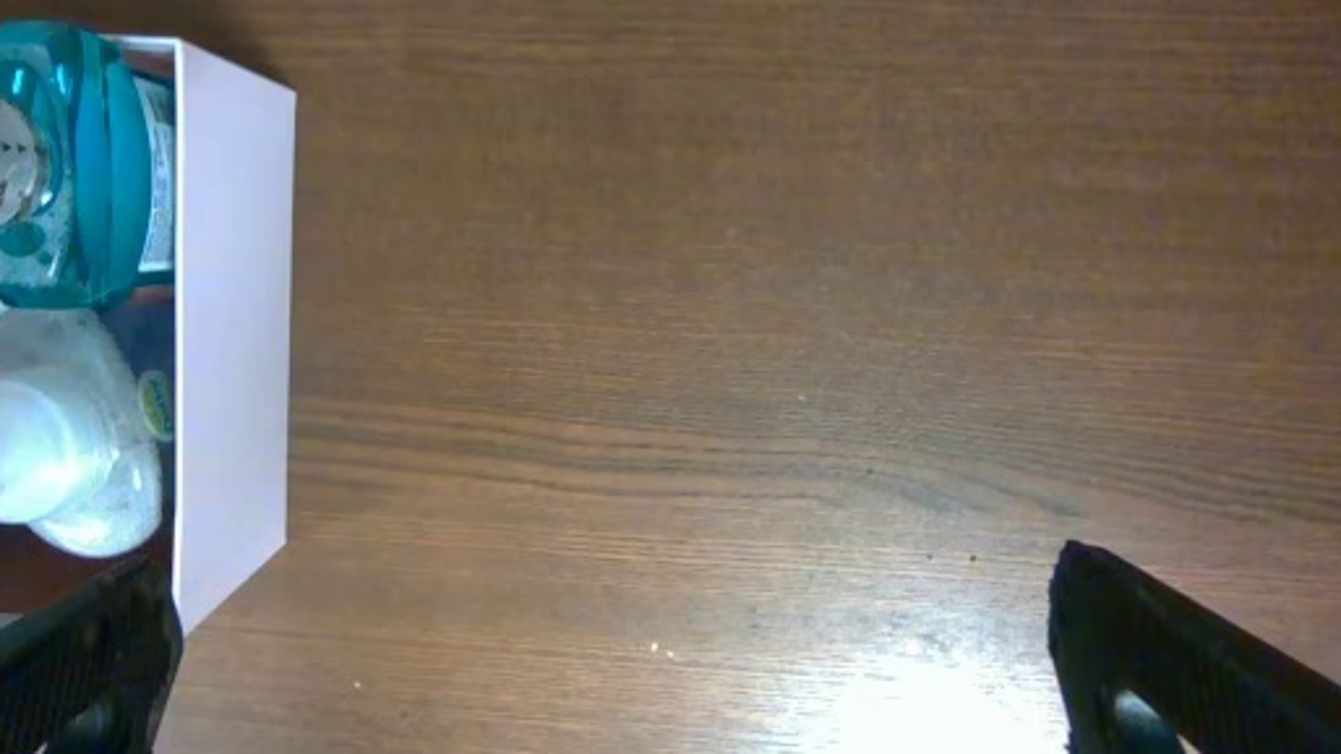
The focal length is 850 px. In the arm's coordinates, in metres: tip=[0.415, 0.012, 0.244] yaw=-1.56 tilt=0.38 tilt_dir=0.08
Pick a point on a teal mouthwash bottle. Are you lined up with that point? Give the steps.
Teal mouthwash bottle: at (24, 155)
Where the gripper would land: (602, 351)
Error right in the image ≈ -0.138 m
Error up in the image ≈ 0.061 m
Image right, in the arm's axes = (cos(yaw), sin(yaw)) = (cos(-1.56), sin(-1.56)) = (0.011, -1.000)
Image up, in the arm's axes = (-sin(yaw), cos(yaw)) = (1.000, 0.011)
Move = error right * image right + error up * image up = -0.138 * (0.011, -1.000) + 0.061 * (1.000, 0.011) = (0.059, 0.139) m
New position = tip + move = (0.415, 0.012) + (0.059, 0.139) = (0.474, 0.151) m
Distance to move = sqrt(0.059^2 + 0.139^2) = 0.151 m
Lined up (within 0.02 m)? 0.151 >= 0.02, so no
